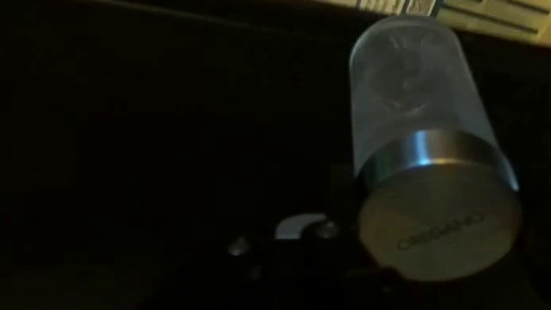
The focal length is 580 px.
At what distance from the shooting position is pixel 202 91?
34.0 cm

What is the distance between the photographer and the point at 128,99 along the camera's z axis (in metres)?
0.341

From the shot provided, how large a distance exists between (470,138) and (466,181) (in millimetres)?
12

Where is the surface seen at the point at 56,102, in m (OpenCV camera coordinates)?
(-0.123, -0.030, 0.341)

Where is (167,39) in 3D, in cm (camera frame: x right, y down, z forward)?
(-5.7, -6.2, 31.7)

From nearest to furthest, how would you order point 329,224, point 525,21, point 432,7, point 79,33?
point 329,224
point 79,33
point 432,7
point 525,21

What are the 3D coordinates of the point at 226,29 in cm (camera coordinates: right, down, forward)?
(-2.6, -6.7, 31.5)

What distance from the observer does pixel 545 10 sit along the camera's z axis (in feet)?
1.755

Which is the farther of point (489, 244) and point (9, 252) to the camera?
point (9, 252)

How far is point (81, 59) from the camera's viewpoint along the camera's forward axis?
12.71 inches

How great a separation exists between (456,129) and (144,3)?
0.207 meters

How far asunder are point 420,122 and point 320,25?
0.183m

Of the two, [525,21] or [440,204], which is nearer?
[440,204]

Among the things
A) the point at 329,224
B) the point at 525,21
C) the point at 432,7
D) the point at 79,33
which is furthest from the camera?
the point at 525,21

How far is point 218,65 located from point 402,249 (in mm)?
202

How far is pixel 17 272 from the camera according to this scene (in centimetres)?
44.2

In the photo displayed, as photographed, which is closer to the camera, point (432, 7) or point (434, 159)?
point (434, 159)

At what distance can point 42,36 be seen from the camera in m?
0.313

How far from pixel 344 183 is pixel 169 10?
0.190 meters

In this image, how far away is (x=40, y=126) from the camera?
351mm

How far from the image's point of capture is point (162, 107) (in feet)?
1.136

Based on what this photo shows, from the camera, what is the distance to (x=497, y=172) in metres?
0.141

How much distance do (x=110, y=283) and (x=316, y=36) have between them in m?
0.252
